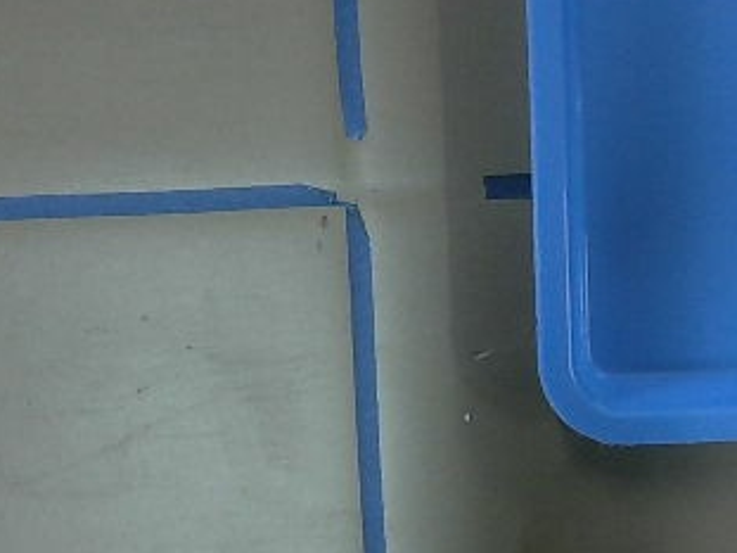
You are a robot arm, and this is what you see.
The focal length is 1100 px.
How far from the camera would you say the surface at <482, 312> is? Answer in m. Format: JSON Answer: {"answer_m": 0.485}
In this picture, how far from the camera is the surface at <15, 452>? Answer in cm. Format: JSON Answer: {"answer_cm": 50.6}
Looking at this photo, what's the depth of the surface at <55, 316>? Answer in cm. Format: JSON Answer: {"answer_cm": 49.7}
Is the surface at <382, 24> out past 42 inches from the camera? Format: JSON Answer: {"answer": false}
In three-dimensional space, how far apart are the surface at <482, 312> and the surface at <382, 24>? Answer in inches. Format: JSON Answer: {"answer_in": 5.1}
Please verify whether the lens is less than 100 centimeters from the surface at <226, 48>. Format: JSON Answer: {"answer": true}
